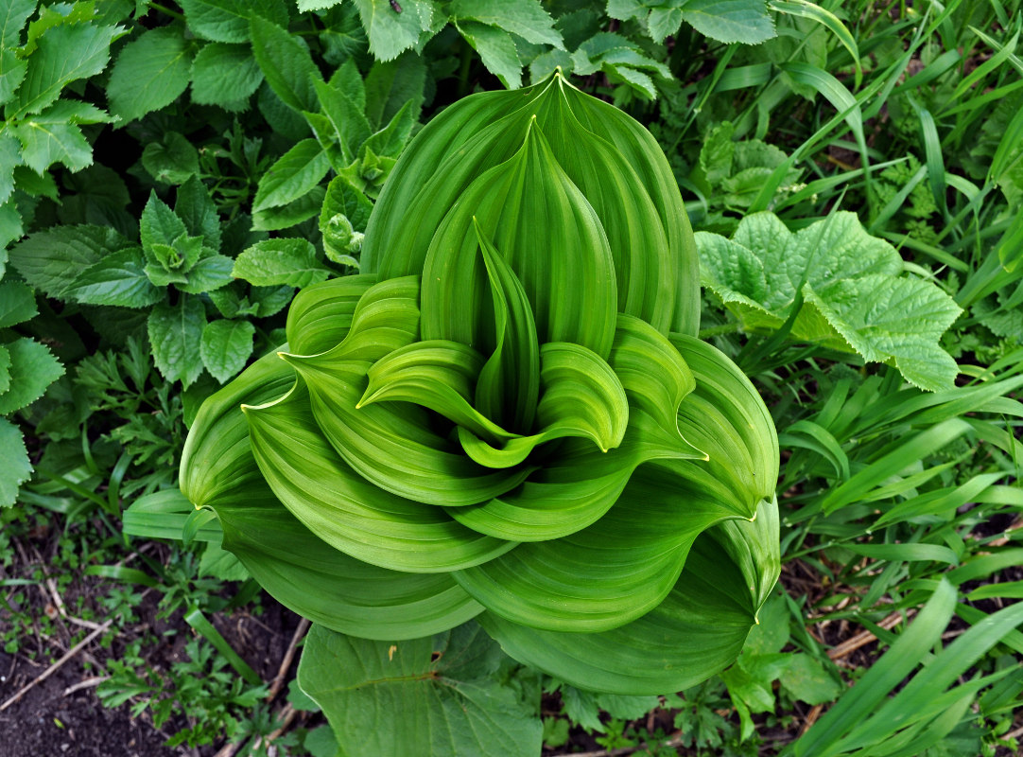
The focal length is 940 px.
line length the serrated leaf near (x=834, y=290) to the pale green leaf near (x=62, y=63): 0.596 m
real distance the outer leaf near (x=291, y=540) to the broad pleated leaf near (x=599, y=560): 0.181 m
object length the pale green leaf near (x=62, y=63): 0.104 m
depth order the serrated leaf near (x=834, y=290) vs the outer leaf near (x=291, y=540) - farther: The serrated leaf
